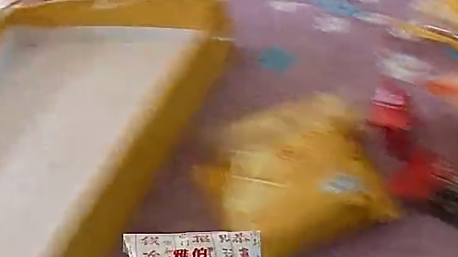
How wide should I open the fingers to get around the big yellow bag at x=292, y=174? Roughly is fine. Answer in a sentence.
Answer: The true width of the big yellow bag at x=292, y=174 is 7 centimeters.
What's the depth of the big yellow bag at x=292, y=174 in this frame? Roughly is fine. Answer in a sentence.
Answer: The big yellow bag at x=292, y=174 lies at roughly 21 centimeters from the camera.
